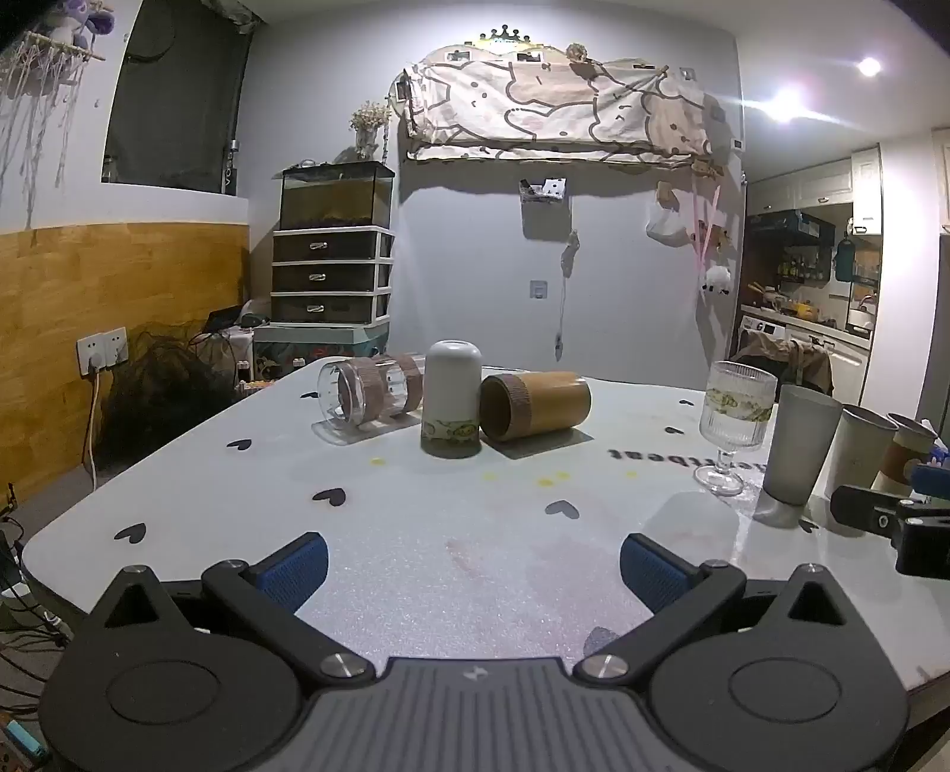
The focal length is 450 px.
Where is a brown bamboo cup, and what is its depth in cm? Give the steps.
Pixel: (533, 405)
Endpoints: (534, 372), (536, 435)
Apparent span = sqrt((536 - 534)**2 + (435 - 372)**2) = 63 px
Physical span ~ 6.9 cm
Depth = focal length * physical span / apparent span = 450 * 6.9 / 63 = 49.3 cm
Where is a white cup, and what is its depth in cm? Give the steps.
Pixel: (453, 399)
Endpoints: (422, 398), (478, 399)
Apparent span = sqrt((478 - 422)**2 + (399 - 398)**2) = 56 px
Physical span ~ 5.8 cm
Depth = focal length * physical span / apparent span = 450 * 5.8 / 56 = 46.6 cm
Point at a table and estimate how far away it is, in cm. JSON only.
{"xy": [416, 553], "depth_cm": 29.3}
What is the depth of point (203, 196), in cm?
103.1
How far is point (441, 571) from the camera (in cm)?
27.6
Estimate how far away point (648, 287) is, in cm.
125.0
